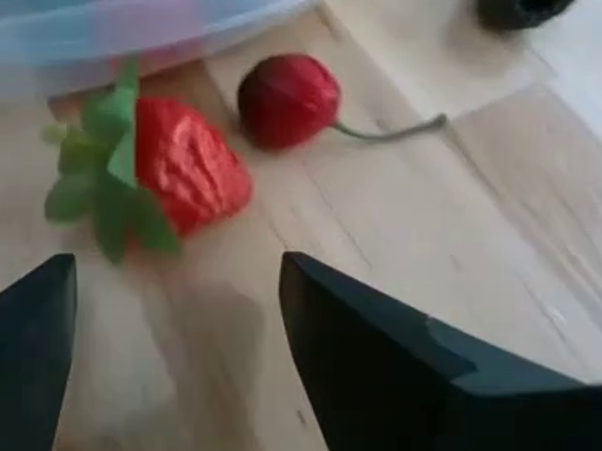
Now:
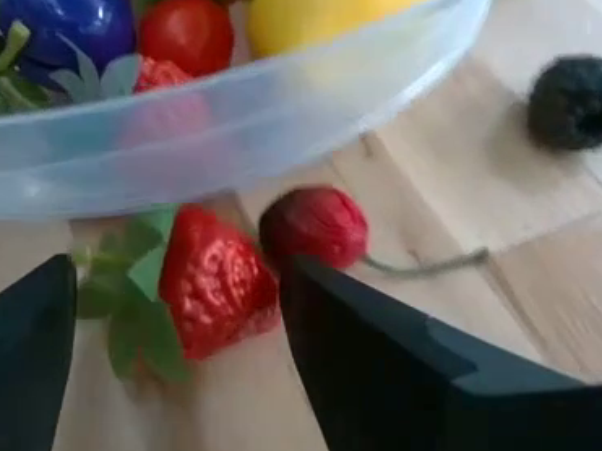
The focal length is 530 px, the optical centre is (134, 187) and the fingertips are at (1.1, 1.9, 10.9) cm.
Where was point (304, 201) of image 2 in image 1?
[281, 66]
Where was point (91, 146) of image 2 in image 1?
out of view
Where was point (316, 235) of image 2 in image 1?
[295, 95]
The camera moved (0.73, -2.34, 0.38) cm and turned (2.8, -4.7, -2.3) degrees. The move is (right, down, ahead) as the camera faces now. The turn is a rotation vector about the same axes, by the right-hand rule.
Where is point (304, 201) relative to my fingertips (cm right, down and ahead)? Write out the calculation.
Match in image 1: (281, 66)
Lens distortion: small
Without the rotation = (281, 66) rotated by (-2.8, 4.7, 2.3) degrees = (332, 97)
Disparity in y = 97 - 201 = -104 px
Pixels from centre = 97 - 187 = -90 px
Depth = (focal length · move down - pixels from centre · move ahead) / disparity = (530 · (-2.34) - (-90) · 0.38) / (-104) = (-1240.2 - (-34.2)) / (-104) = -1206 / (-104) = 11.6 cm
Right of the camera = (x - centre x) · depth / focal length = (304 - 134) · 11.6 / 530 = 3.7 cm
Down from the camera = (y - centre y) · depth / focal length = (201 - 187) · 11.6 / 530 = 0.3 cm
From the fingertips = (right, down, depth) - fingertips = (3.7, 0.3, 11.6) - (1.1, 1.9, 10.9) = (2.6, -1.6, 0.7) cm
Between the fingers? maybe
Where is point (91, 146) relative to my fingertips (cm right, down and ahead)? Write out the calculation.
Match in image 1: out of view, so can't triangulate
Depth by eye ≈ 9.2 cm
Right of the camera = (x - centre x) · depth / focal length = (91 - 134) · 9.2 / 530 = -0.7 cm
Down from the camera = (y - centre y) · depth / focal length = (146 - 187) · 9.2 / 530 = -0.7 cm
From the fingertips = (right, down, depth) - fingertips = (-0.7, -0.7, 9.2) - (1.1, 1.9, 10.9) = (-1.8, -2.6, -1.7) cm
Between the fingers? no
